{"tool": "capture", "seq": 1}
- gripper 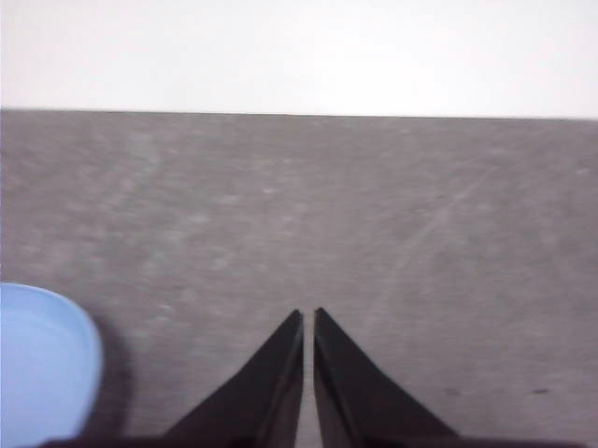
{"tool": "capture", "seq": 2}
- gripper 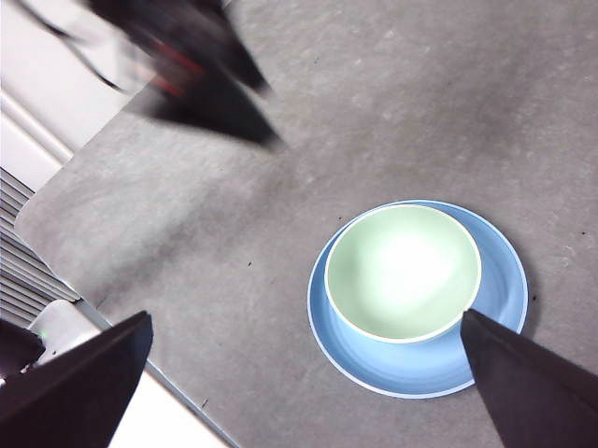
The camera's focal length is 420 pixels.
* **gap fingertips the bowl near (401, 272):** 32 centimetres.
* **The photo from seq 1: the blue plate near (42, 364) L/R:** Left.
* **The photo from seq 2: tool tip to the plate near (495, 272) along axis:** 25 centimetres.
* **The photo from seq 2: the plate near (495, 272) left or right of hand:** Right.
